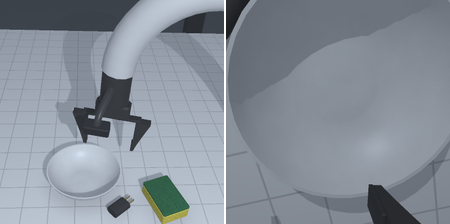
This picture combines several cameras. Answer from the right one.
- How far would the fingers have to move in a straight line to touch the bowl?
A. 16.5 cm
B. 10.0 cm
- B
